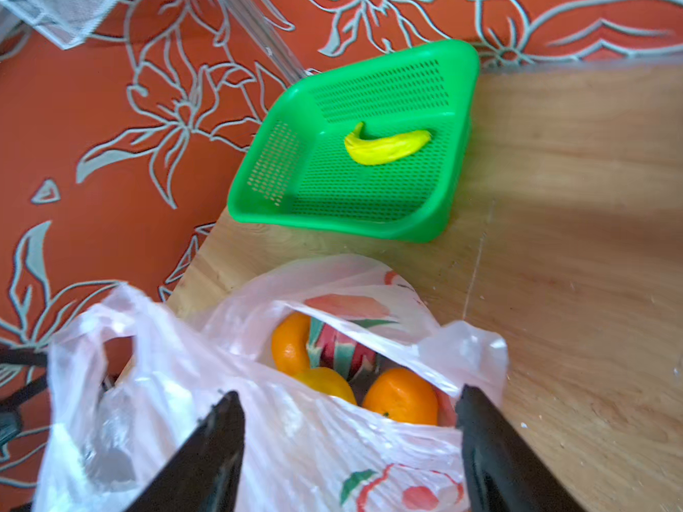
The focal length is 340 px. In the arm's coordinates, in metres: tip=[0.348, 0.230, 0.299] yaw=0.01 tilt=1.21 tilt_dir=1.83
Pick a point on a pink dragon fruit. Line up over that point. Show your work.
Pink dragon fruit: at (336, 350)
Spot straight below the gripper: (532, 465)
Offset right in the image ≈ -0.145 m
Offset up in the image ≈ 0.091 m
Image right, in the arm's axes = (cos(yaw), sin(yaw)) = (cos(0.01), sin(0.01)) = (1.000, 0.010)
Image up, in the arm's axes = (-sin(yaw), cos(yaw)) = (-0.010, 1.000)
Move = offset right × image right + offset up × image up = -0.145 × (1.000, 0.010) + 0.091 × (-0.010, 1.000) = (-0.146, 0.090) m
Target = tip + move = (0.348, 0.230) + (-0.146, 0.090) = (0.202, 0.320) m
Distance to move = √((-0.146)² + 0.090²) = 0.172 m
Lined up before moving (within 0.02 m)? 0.172 ≥ 0.02, so no
